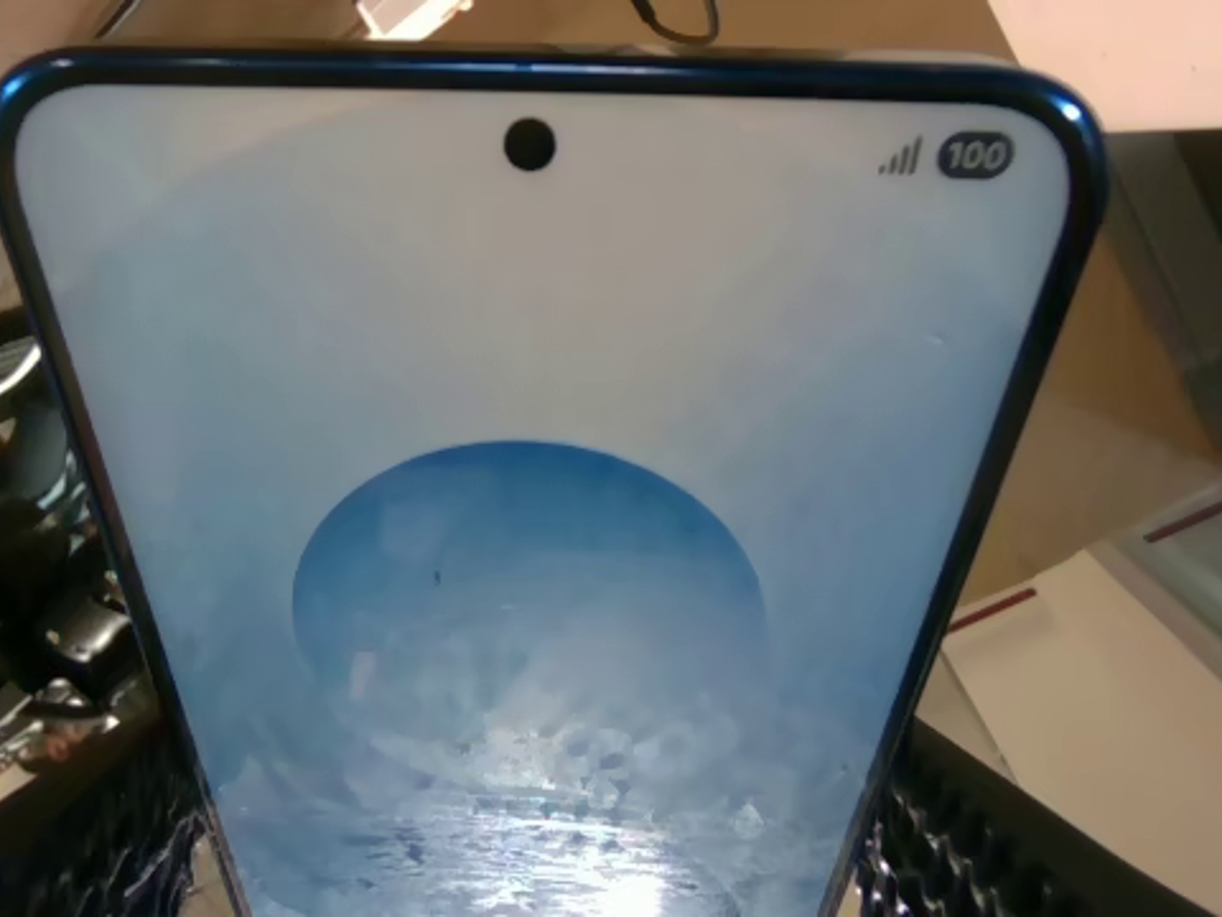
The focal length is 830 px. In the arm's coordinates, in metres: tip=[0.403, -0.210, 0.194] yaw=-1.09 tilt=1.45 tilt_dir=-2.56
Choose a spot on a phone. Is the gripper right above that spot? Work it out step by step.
Phone: at (533, 510)
Going straight down, the gripper lands at: (530, 752)
Offset right in the image ≈ 0.019 m
Offset up in the image ≈ 0.008 m
Image right, in the arm's axes = (cos(yaw), sin(yaw)) = (cos(-1.09), sin(-1.09)) = (0.462, -0.887)
Image up, in the arm's axes = (-sin(yaw), cos(yaw)) = (0.887, 0.462)
Move = offset right * image right + offset up * image up = 0.019 * (0.462, -0.887) + 0.008 * (0.887, 0.462) = (0.016, -0.013) m
Goal = tip + move = (0.403, -0.210) + (0.016, -0.013) = (0.419, -0.223) m
Distance to move = sqrt(0.016^2 + (-0.013)^2) = 0.021 m
Lined up (within 0.02 m)? 0.021 >= 0.02, so no
